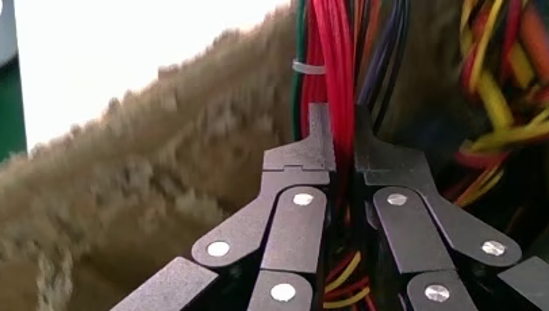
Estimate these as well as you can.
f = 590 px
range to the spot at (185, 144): 18.9 centimetres.
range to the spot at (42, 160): 18.1 centimetres.
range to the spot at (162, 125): 18.3 centimetres.
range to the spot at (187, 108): 18.2 centimetres.
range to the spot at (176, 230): 21.1 centimetres.
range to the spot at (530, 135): 17.0 centimetres.
